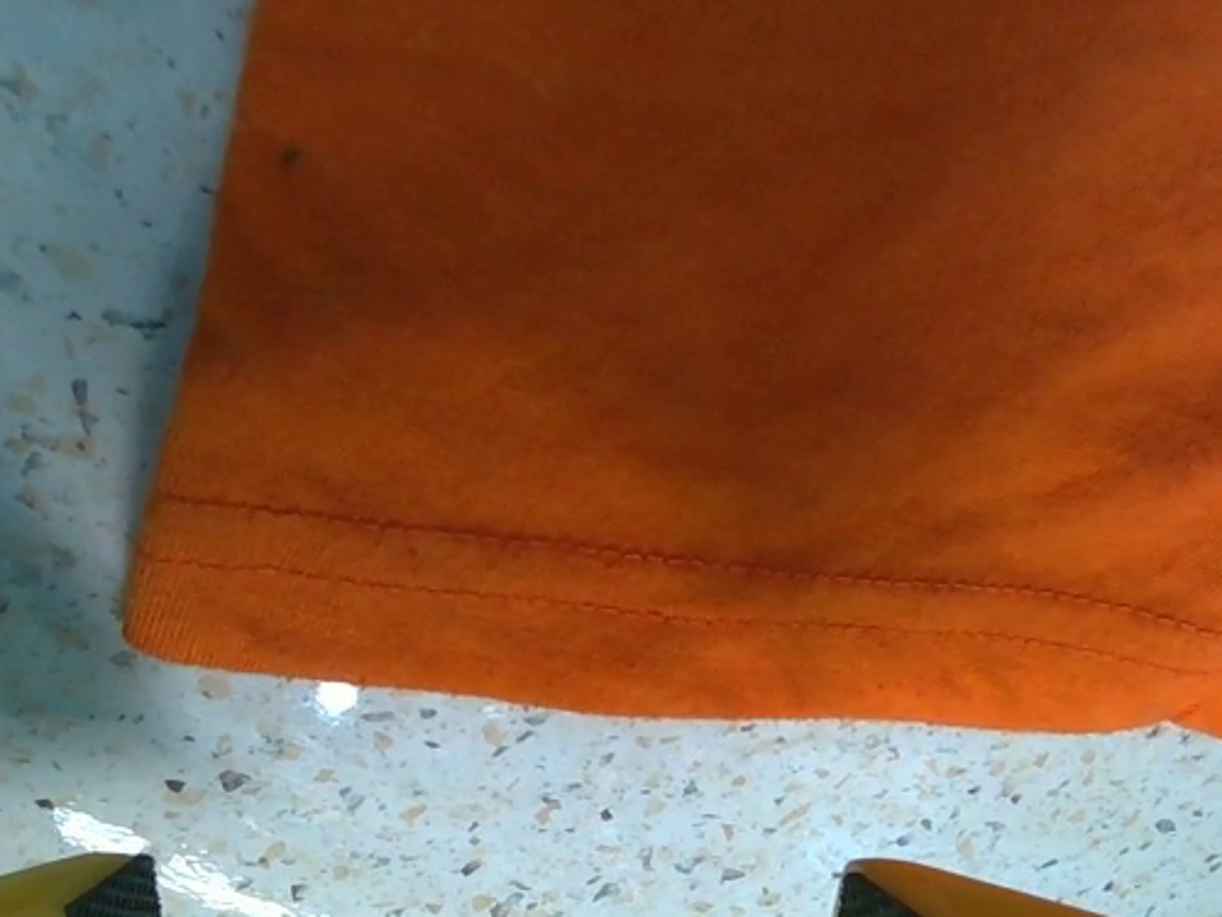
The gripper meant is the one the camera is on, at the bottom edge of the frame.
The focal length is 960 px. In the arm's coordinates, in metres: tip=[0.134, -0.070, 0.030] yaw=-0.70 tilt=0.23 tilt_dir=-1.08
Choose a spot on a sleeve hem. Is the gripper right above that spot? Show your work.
Sleeve hem: pixel (673, 629)
Where the gripper would land: (449, 742)
Error right in the image ≈ 0.026 m
Error up in the image ≈ 0.014 m
Image right, in the arm's axes = (cos(yaw), sin(yaw)) = (cos(-0.70), sin(-0.70)) = (0.765, -0.644)
Image up, in the arm's axes = (-sin(yaw), cos(yaw)) = (0.644, 0.765)
Move = error right × image right + error up × image up = 0.026 × (0.765, -0.644) + 0.014 × (0.644, 0.765) = (0.029, -0.006) m
New position = tip + move = (0.134, -0.070) + (0.029, -0.006) = (0.163, -0.076) m
Distance to move = √(0.029² + (-0.006)²) = 0.030 m
Lined up (within 0.02 m)? 0.030 ≥ 0.02, so no
